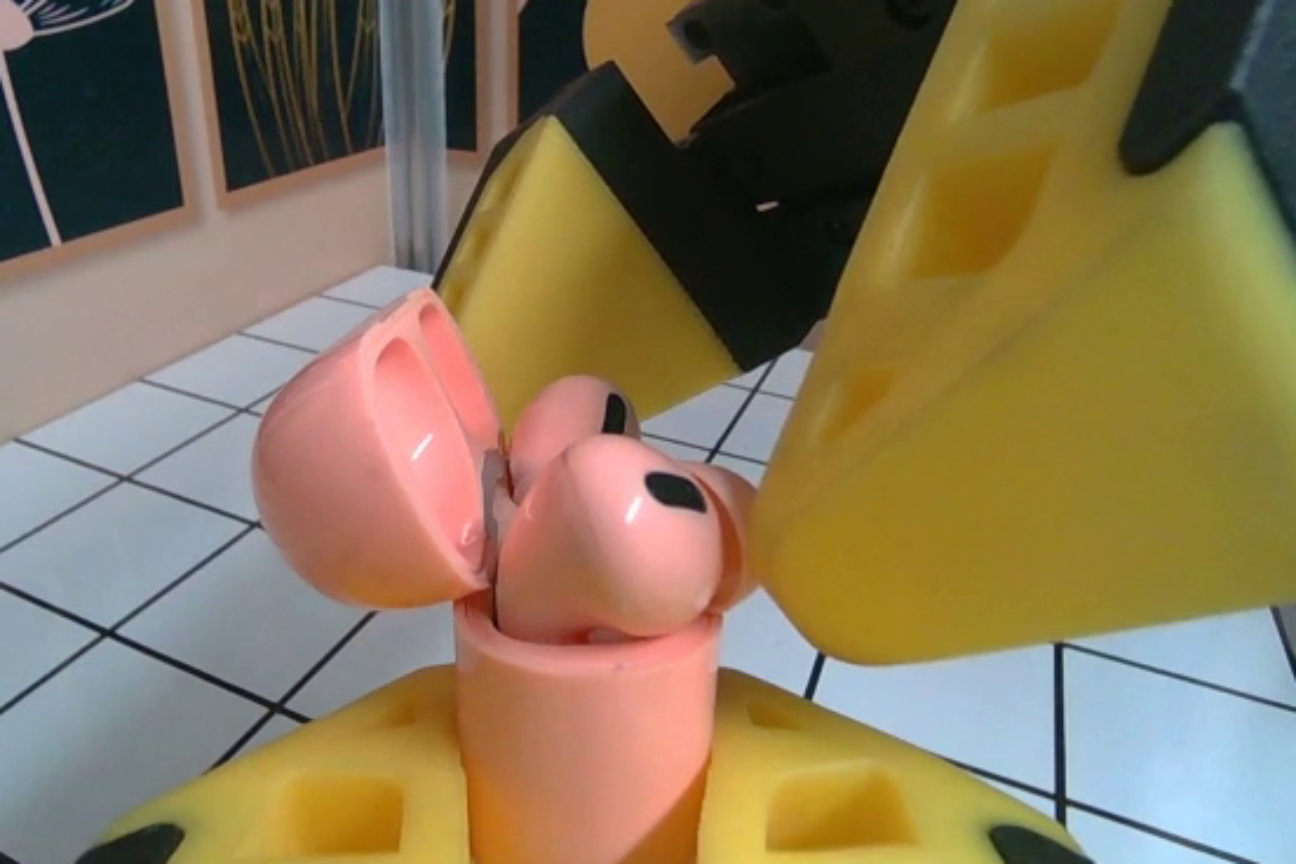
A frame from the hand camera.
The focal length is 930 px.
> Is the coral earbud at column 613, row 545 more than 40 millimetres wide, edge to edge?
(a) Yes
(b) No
b
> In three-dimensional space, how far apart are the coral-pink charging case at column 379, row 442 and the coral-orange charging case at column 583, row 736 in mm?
25 millimetres
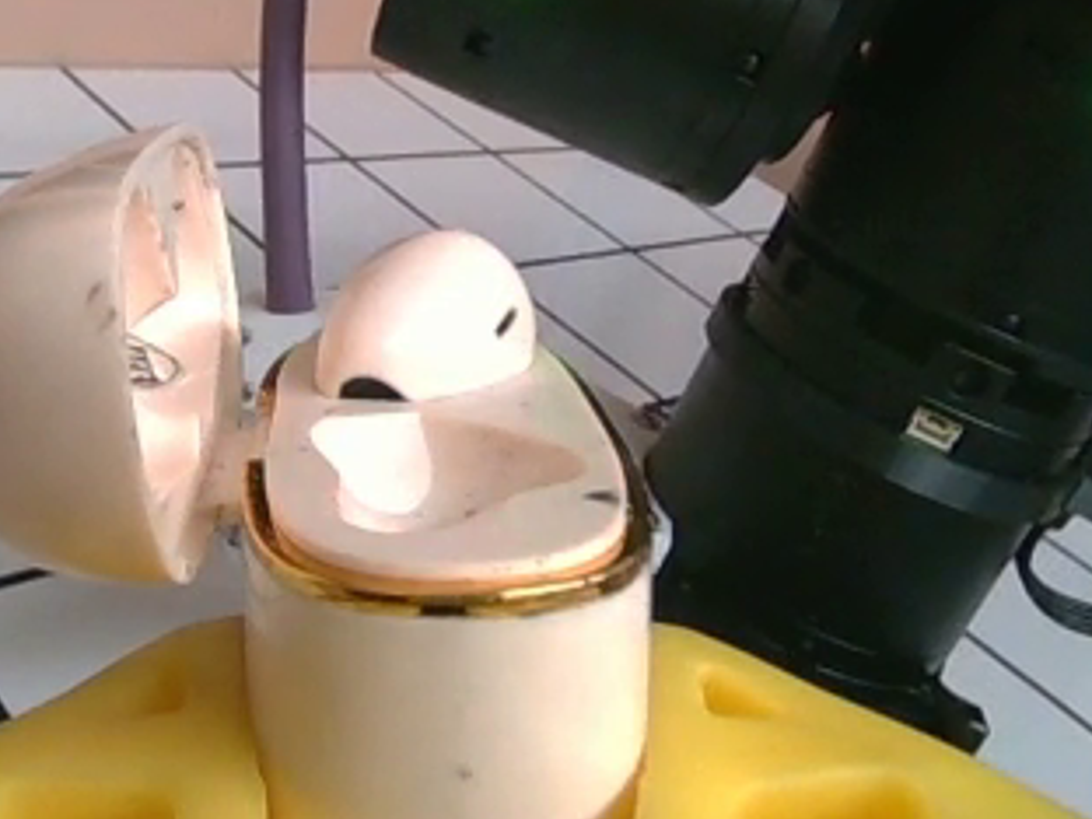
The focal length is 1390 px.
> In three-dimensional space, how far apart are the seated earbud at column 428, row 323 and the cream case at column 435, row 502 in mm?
12 millimetres
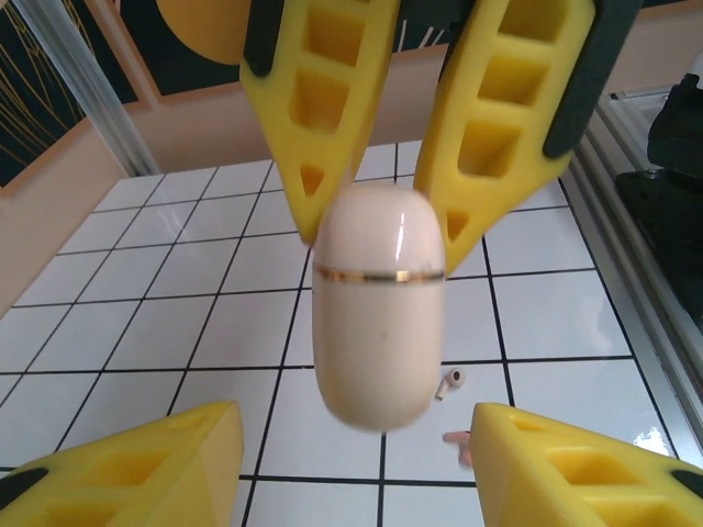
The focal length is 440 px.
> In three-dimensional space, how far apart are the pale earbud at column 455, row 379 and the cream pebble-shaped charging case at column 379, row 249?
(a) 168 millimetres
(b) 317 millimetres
b
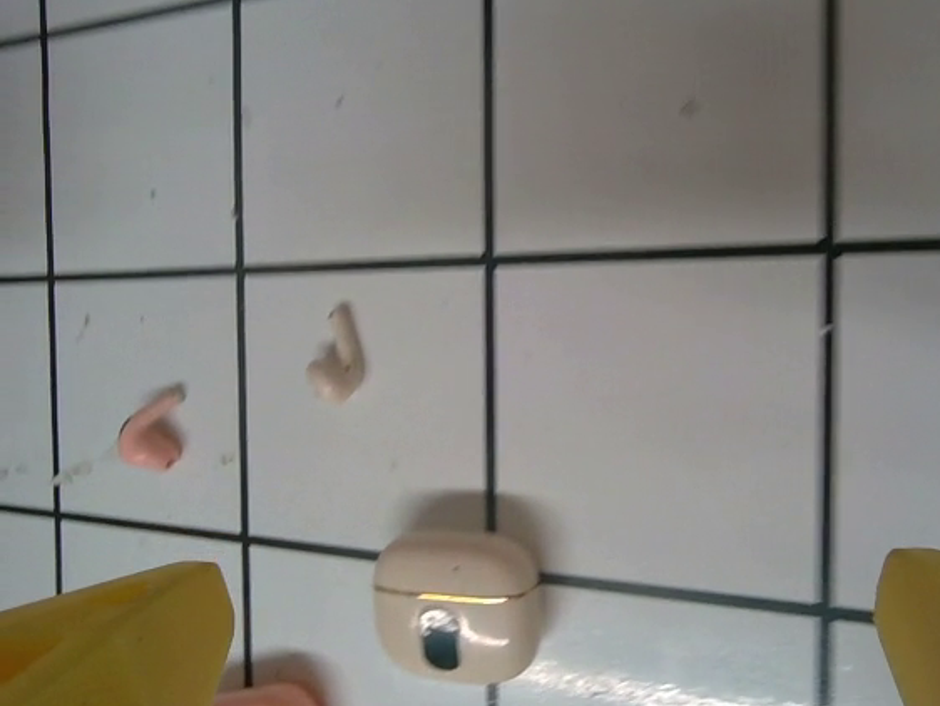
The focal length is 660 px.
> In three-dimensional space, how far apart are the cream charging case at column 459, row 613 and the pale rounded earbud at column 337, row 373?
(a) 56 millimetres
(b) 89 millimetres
b
